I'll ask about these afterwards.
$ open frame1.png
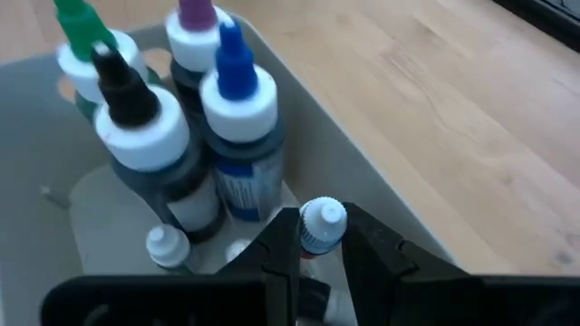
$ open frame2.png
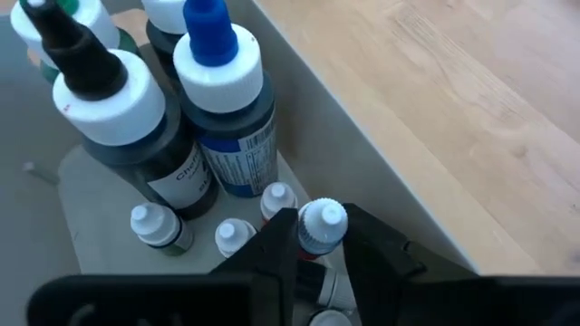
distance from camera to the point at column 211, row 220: 16.1 cm
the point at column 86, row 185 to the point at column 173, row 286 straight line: 16.4 cm
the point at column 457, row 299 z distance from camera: 4.3 cm
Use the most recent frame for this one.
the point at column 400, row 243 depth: 7.3 cm
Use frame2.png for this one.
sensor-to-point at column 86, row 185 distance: 16.4 cm
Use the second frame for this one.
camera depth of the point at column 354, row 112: 19.8 cm
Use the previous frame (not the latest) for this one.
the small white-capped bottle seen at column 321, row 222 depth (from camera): 9.0 cm
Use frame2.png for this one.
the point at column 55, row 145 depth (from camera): 16.2 cm
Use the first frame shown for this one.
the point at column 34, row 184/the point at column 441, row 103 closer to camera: The point at column 34, row 184
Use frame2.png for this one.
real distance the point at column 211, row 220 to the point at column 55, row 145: 9.8 cm
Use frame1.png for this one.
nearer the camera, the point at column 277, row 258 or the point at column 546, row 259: The point at column 277, row 258
